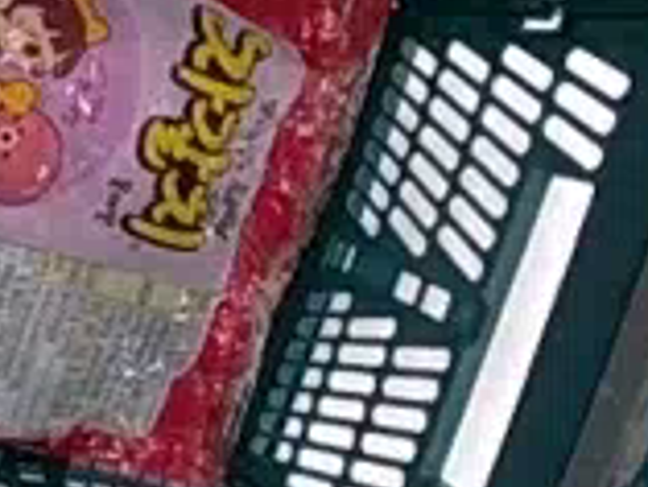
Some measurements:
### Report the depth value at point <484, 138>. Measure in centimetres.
27.0

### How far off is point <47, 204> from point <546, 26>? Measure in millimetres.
149

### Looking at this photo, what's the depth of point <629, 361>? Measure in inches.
8.1

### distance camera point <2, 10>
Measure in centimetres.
22.2

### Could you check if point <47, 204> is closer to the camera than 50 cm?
Yes

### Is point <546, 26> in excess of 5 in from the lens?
Yes

